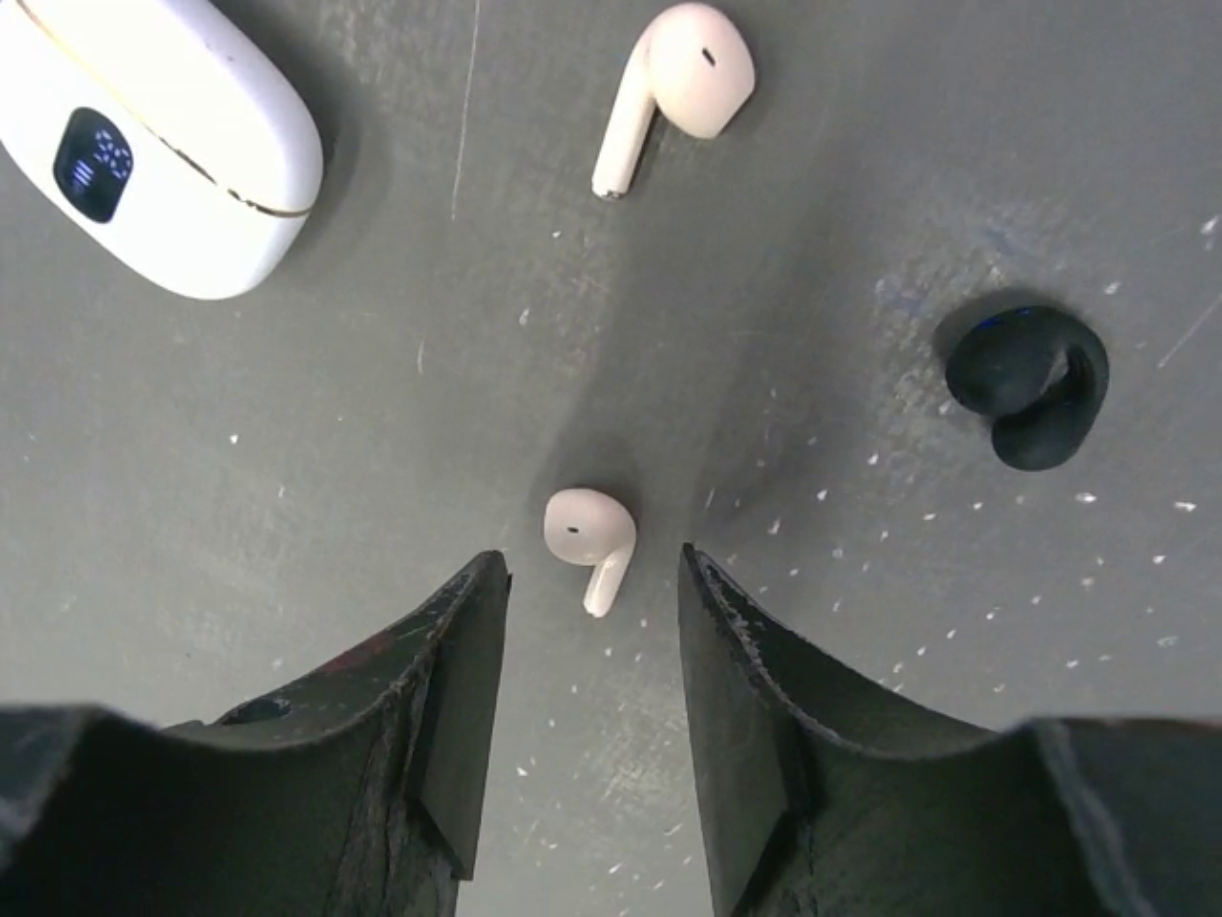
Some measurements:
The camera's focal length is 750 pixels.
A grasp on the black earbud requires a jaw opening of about 21 millimetres.
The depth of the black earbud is 113 millimetres.
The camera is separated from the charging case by 115 millimetres.
